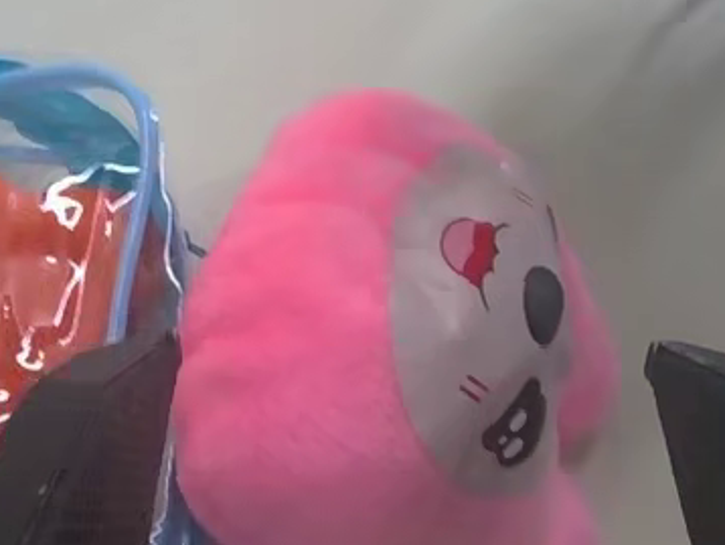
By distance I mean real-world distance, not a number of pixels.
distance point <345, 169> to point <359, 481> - 52mm
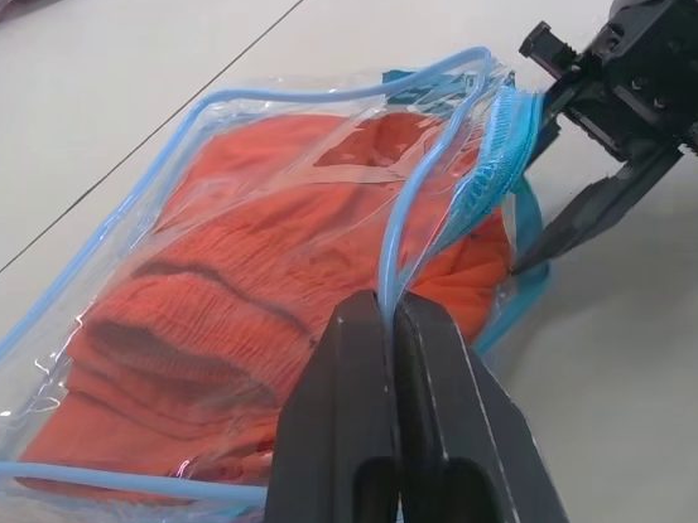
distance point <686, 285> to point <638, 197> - 51mm
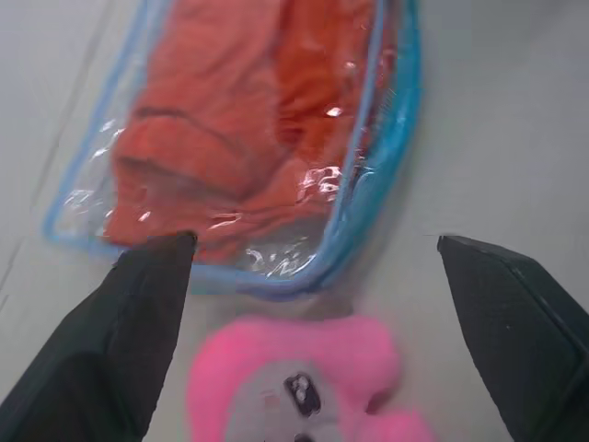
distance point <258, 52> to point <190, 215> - 95mm
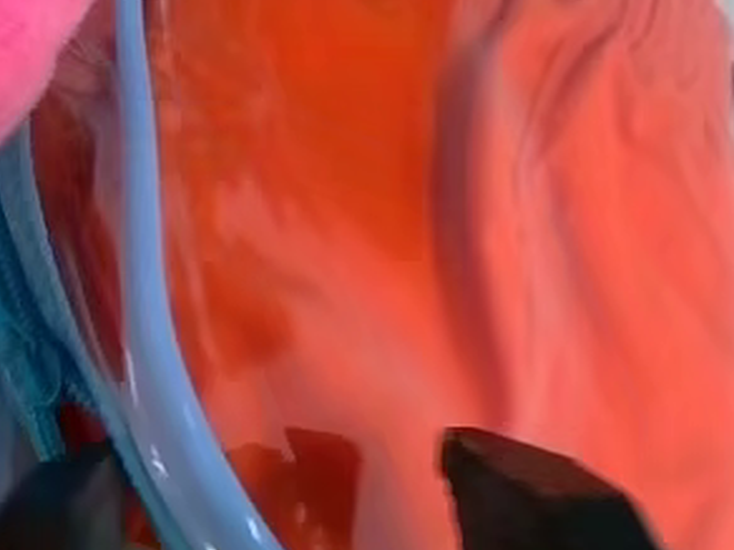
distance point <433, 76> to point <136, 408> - 78mm
